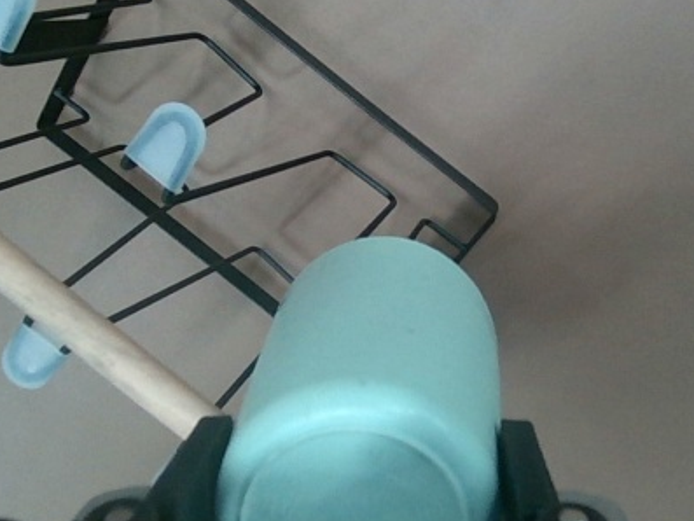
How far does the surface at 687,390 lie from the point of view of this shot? about 34.6 cm
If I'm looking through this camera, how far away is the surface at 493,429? about 14.2 cm
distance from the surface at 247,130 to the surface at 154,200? about 7.1 cm
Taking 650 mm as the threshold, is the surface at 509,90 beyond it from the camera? no
